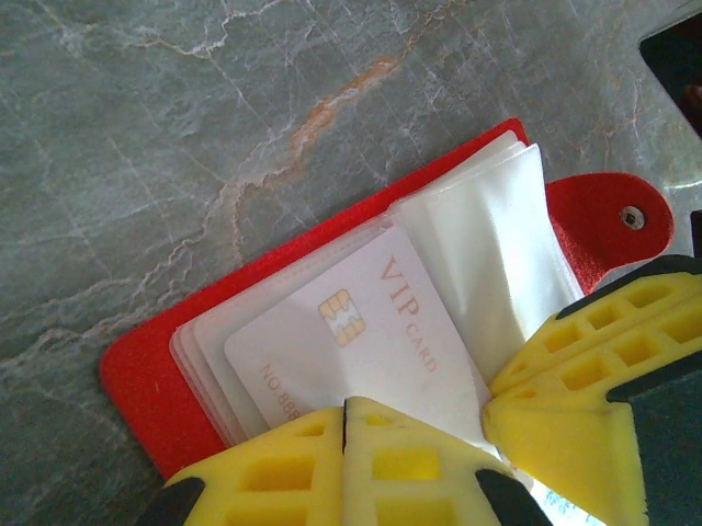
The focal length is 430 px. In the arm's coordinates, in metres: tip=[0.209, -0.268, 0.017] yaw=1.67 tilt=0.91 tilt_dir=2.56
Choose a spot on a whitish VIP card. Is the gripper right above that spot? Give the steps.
Whitish VIP card: at (373, 329)
Going straight down, the gripper lands at: (324, 418)
Gap right in the picture ~ 0.007 m
Gap up in the picture ~ 0.021 m
Picture right, in the arm's axes = (cos(yaw), sin(yaw)) = (cos(1.67), sin(1.67)) = (-0.099, 0.995)
Picture up, in the arm's axes = (-sin(yaw), cos(yaw)) = (-0.995, -0.099)
Move = gap right * picture right + gap up * picture up = 0.007 * (-0.099, 0.995) + 0.021 * (-0.995, -0.099) = (-0.022, 0.005) m
New position = tip + move = (0.209, -0.268) + (-0.022, 0.005) = (0.187, -0.263) m
Length of the move = sqrt((-0.022)**2 + 0.005**2) = 0.023 m
Lined up (within 0.02 m)? 0.023 >= 0.02, so no
